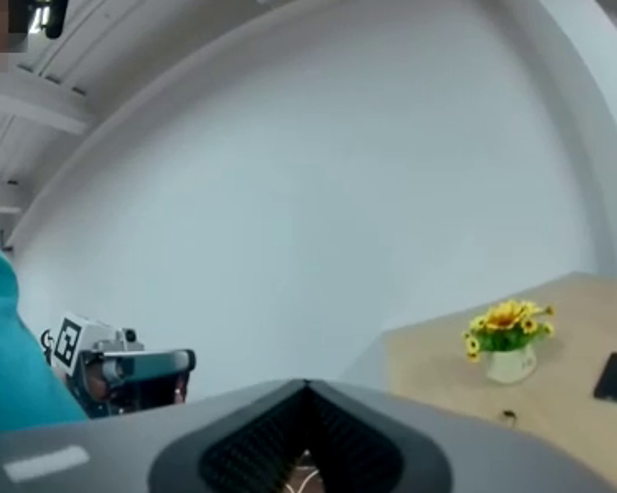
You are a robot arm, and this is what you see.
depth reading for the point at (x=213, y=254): 1.31 m.
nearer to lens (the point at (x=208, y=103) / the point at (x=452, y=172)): The point at (x=452, y=172).
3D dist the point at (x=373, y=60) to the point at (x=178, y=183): 1.27 m.
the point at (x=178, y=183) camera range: 1.38 m.
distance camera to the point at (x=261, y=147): 1.24 m.
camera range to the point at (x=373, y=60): 1.10 m.
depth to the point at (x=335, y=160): 1.14 m.
